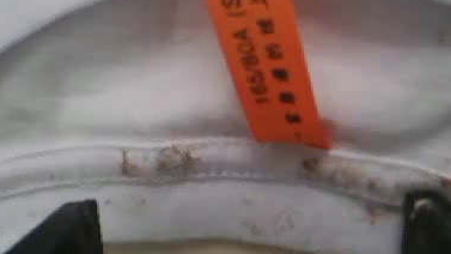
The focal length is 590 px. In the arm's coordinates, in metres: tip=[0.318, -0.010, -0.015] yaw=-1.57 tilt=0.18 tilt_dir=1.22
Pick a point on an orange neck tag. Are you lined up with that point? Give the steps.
Orange neck tag: at (258, 26)
Spot straight below the gripper: (257, 222)
Offset right in the picture ≈ 0.002 m
Offset up in the picture ≈ 0.045 m
Picture right, in the arm's axes = (cos(yaw), sin(yaw)) = (cos(-1.57), sin(-1.57)) = (0.001, -1.000)
Picture up, in the arm's axes = (-sin(yaw), cos(yaw)) = (1.000, 0.001)
Move = offset right × picture right + offset up × picture up = 0.002 × (0.001, -1.000) + 0.045 × (1.000, 0.001) = (0.045, -0.002) m
Target = tip + move = (0.318, -0.010) + (0.045, -0.002) = (0.363, -0.012) m
Length of the move = √(0.045² + (-0.002)²) = 0.045 m
Lined up (within 0.02 m)? 0.045 ≥ 0.02, so no
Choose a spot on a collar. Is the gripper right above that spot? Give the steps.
Collar: at (221, 183)
Spot straight below the gripper: (257, 222)
Offset right in the picture ≈ -0.008 m
Offset up in the picture ≈ 0.009 m
Picture right, in the arm's axes = (cos(yaw), sin(yaw)) = (cos(-1.57), sin(-1.57)) = (0.001, -1.000)
Picture up, in the arm's axes = (-sin(yaw), cos(yaw)) = (1.000, 0.001)
Move = offset right × picture right + offset up × picture up = -0.008 × (0.001, -1.000) + 0.009 × (1.000, 0.001) = (0.009, 0.008) m
Target = tip + move = (0.318, -0.010) + (0.009, 0.008) = (0.327, -0.002) m
Length of the move = √(0.009² + 0.008²) = 0.012 m
Lined up (within 0.02 m)? 0.012 < 0.02, so yes
